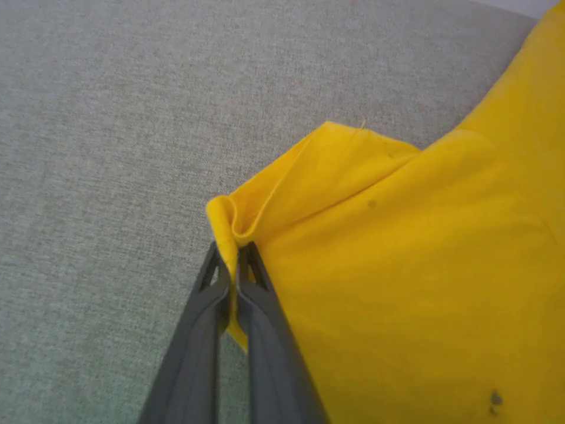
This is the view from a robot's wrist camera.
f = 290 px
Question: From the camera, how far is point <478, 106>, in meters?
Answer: 0.164

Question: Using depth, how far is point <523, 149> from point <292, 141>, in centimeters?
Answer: 10.9

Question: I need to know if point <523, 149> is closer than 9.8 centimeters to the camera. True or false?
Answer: false

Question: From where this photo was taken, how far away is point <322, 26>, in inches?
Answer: 7.7

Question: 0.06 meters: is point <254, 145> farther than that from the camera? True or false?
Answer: true

